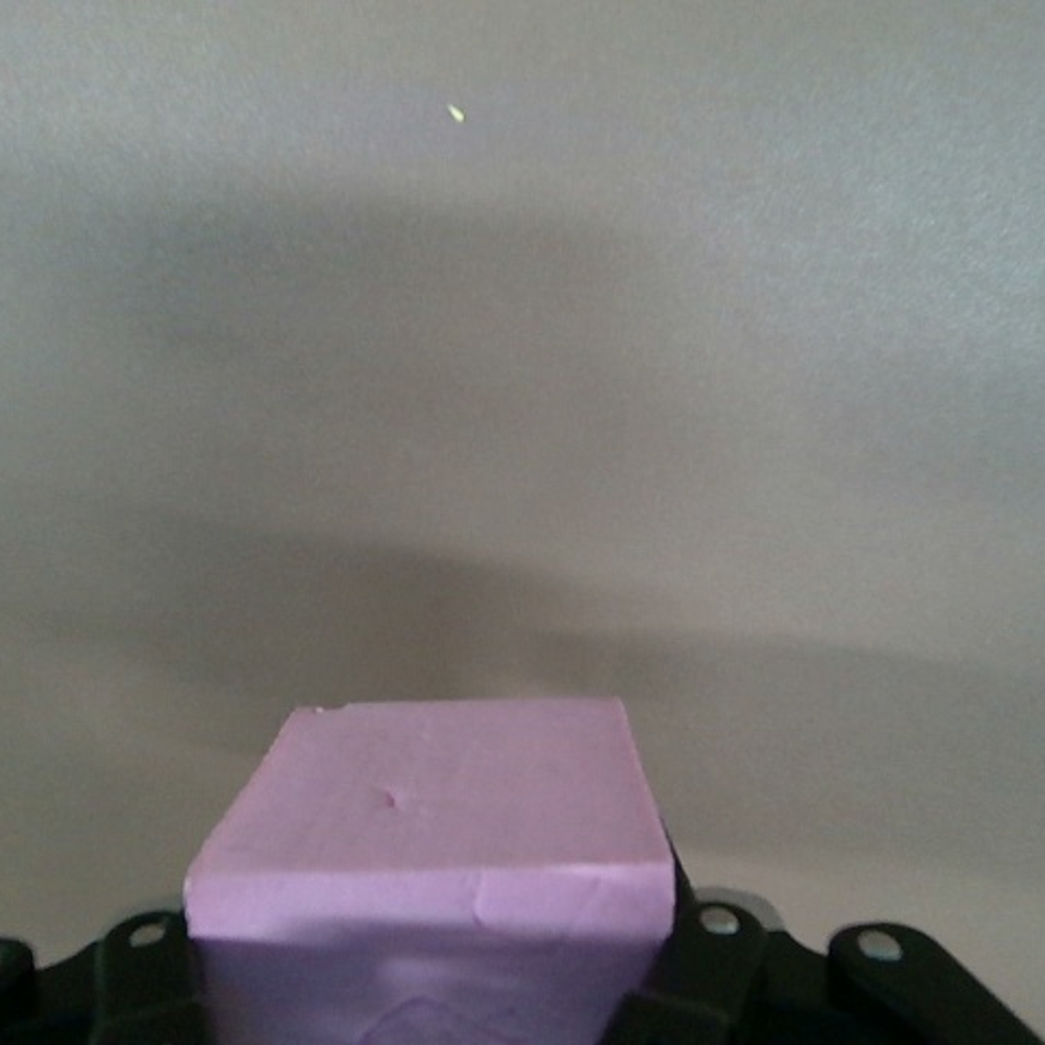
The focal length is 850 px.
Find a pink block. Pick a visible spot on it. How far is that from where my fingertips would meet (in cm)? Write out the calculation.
Where the fingertips would meet: at (456, 832), depth ≈ 16.4 cm
Pink block: at (427, 871), depth ≈ 10.6 cm
Forward = object depth - fingertip depth = 10.6 - 16.4 = -5.8 cm
Right of the fingertips ≈ 0.0 cm
Down from the fingertips ≈ -1.6 cm
Straight-line distance = sqrt(forward^2 + right^2 + down^2) = sqrt((-5.8)^2 + 0.0^2 + (-1.6)^2) = 6.0 cm
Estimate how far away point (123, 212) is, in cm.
21.0
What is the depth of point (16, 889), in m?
0.284
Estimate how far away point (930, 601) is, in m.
0.217
